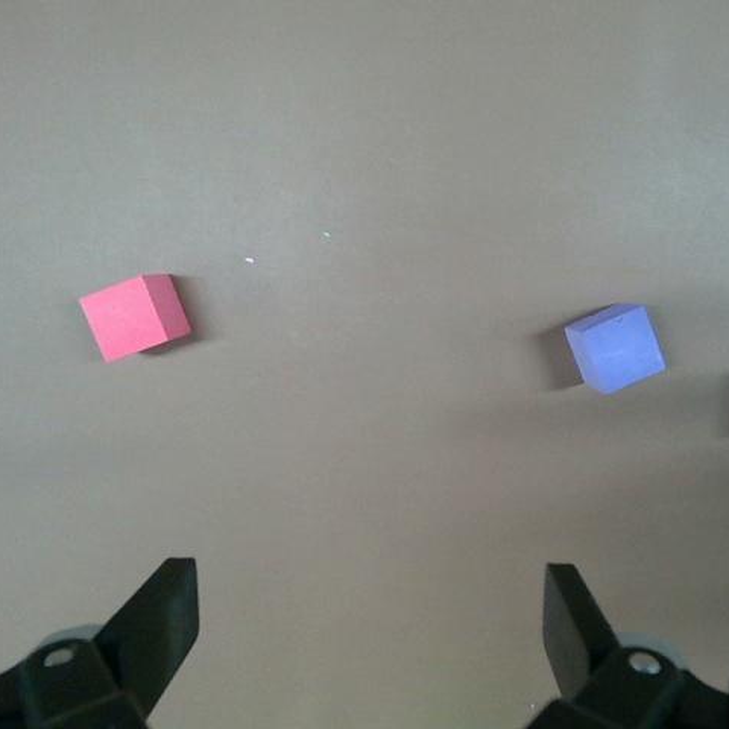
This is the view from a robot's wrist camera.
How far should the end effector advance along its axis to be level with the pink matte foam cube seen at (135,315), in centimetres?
34.8 cm forward.
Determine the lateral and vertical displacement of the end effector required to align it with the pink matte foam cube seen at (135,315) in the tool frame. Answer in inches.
Move 8.9 in left and 3.2 in up.
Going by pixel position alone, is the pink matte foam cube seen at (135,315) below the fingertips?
No.
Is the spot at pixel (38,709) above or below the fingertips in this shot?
The spot at pixel (38,709) appears below the fingertips in the shot.
